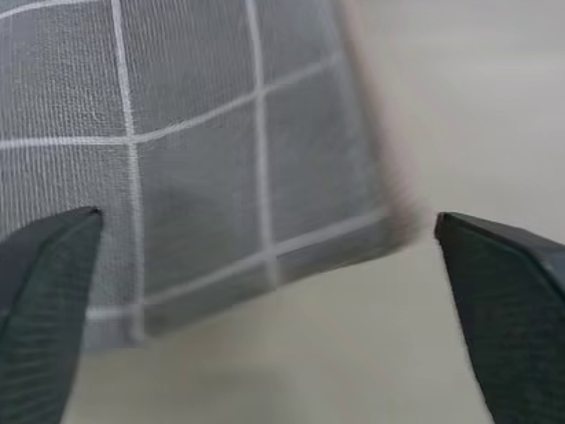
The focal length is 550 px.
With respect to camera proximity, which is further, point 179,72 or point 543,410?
point 179,72

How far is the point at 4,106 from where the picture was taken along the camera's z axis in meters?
0.131

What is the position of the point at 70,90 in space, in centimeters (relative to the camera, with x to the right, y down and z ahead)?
(-5.4, -3.1, 13.3)

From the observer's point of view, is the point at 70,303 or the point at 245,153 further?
the point at 245,153

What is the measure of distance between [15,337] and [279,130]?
0.079 meters

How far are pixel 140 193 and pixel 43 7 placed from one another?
0.064 metres

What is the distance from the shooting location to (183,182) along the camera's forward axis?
0.127 metres

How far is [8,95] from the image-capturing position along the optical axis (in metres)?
0.132

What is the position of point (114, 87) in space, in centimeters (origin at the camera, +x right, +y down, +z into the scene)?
(-4.3, -3.2, 13.3)

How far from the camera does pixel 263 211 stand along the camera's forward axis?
0.118 metres

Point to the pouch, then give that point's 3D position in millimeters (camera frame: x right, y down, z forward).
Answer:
(150,112), at (-33, -25, 134)

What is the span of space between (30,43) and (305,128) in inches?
3.10

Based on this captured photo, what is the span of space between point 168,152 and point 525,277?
0.280 feet

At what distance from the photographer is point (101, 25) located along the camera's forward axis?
141 millimetres

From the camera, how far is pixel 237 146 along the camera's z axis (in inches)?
5.00

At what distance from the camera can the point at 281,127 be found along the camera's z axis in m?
0.126

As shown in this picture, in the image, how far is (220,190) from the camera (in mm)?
123
